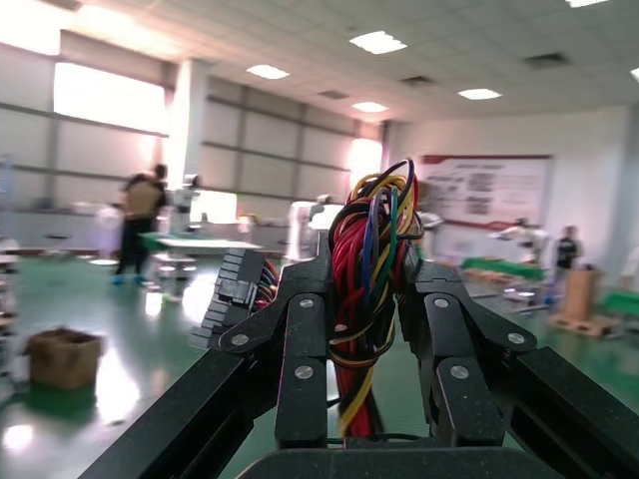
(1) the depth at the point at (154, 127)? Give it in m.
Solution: Roughly 9.22 m.
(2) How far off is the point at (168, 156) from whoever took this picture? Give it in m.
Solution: Roughly 9.34 m.
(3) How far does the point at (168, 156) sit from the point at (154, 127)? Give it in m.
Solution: Roughly 0.64 m.
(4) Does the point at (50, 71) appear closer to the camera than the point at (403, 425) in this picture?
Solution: No.
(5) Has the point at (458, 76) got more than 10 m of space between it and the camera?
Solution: No.
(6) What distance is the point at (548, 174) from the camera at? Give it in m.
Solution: Roughly 8.73 m.
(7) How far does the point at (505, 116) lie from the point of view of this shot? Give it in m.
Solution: Roughly 9.67 m.
